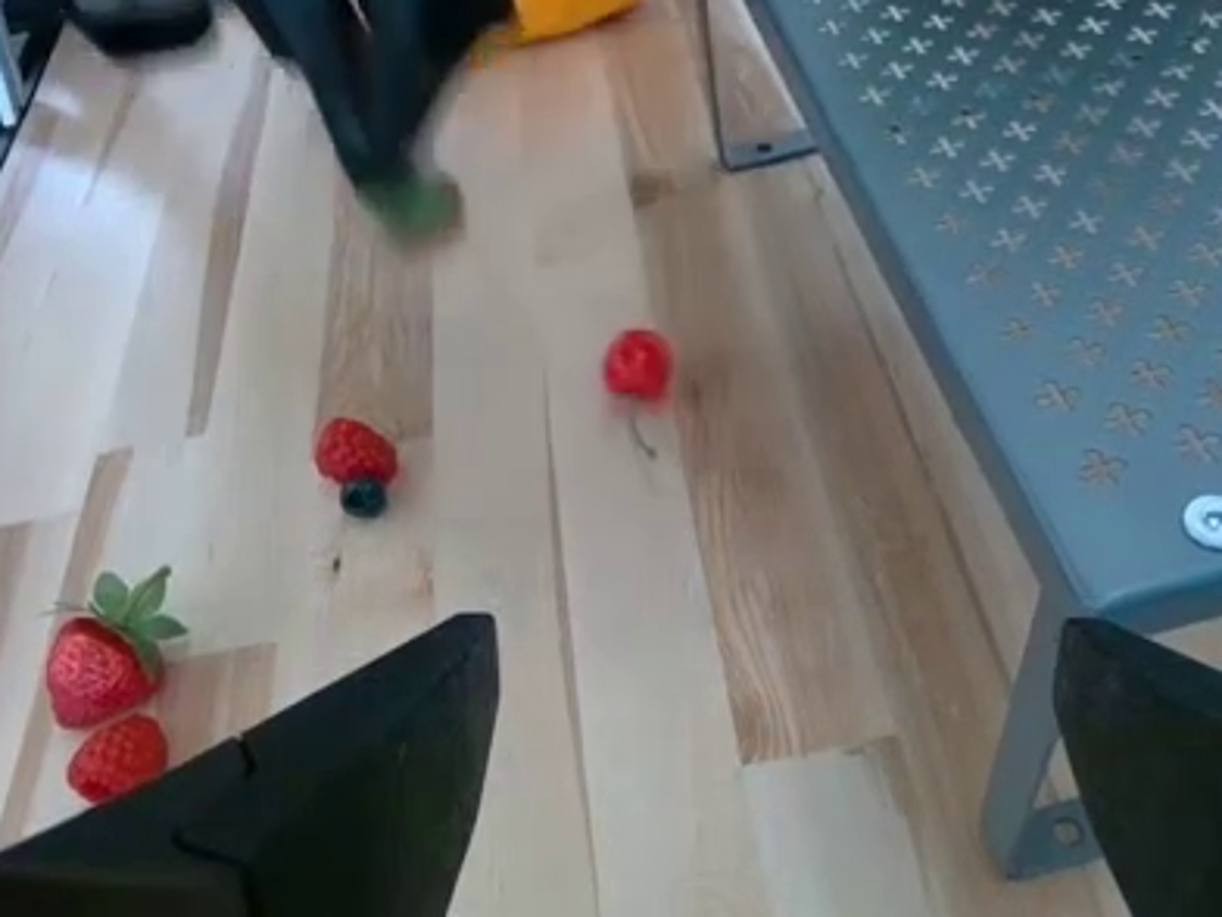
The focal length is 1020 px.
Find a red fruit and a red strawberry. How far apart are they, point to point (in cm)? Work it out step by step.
Red fruit: at (353, 450), depth ≈ 34.7 cm
Red strawberry: at (116, 762), depth ≈ 28.5 cm
Offset in the image plane ≈ 10.1 cm
Depth offset = 34.7 - 28.5 = 6.2 cm
Straight-line distance = √(offset in the image plane² + depth offset²) = √(10.1² + 6.2²) = 11.9 cm
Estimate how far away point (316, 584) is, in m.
0.331
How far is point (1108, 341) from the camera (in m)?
0.171
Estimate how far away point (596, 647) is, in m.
0.302
